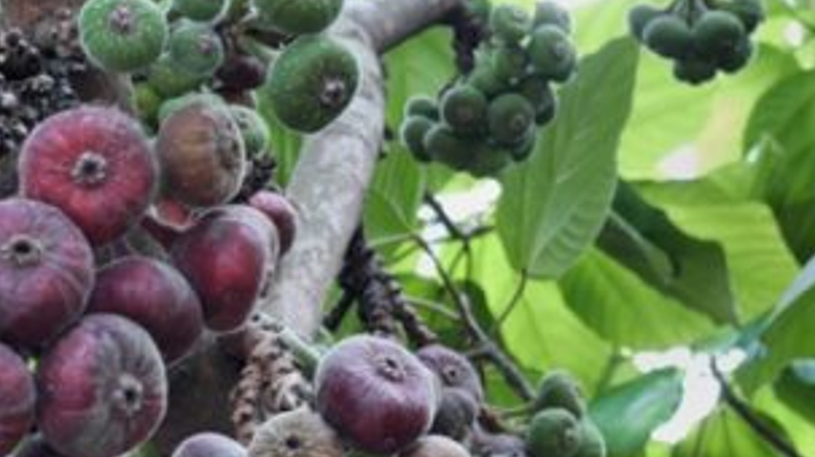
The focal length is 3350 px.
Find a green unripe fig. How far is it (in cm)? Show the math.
Pixel: (310, 81)
Endpoints: (283, 122), (340, 44)
Apparent size = √((340 - 283)² + (122 - 44)²) = 97 px
Real size ≈ 2.7 cm
Depth = focal length × real size / apparent size = 3350 × 2.7 / 97 = 93.2 cm
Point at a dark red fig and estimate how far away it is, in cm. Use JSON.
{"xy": [17, 272], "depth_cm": 81.3}
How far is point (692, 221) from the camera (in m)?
1.667
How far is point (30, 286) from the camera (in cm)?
81.3
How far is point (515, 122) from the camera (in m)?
1.359
